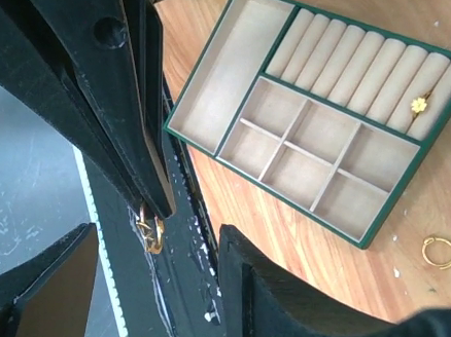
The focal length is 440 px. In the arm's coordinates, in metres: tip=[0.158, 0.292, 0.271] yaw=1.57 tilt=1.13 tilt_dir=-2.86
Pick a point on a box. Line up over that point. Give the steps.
Box: pixel (309, 89)
Going straight down, the gripper lands at: (325, 250)
Offset right in the picture ≈ 0.000 m
Offset up in the picture ≈ 0.133 m
Picture right, in the arm's axes = (cos(yaw), sin(yaw)) = (cos(1.57), sin(1.57)) = (0.001, 1.000)
Picture up, in the arm's axes = (-sin(yaw), cos(yaw)) = (-1.000, 0.001)
Move = offset right × picture right + offset up × picture up = 0.000 × (0.001, 1.000) + 0.133 × (-1.000, 0.001) = (-0.133, 0.000) m
New position = tip + move = (0.158, 0.292) + (-0.133, 0.000) = (0.025, 0.292) m
Distance to move = √((-0.133)² + 0.000²) = 0.133 m
Lined up to begin with (within 0.02 m)? 0.133 ≥ 0.02, so no
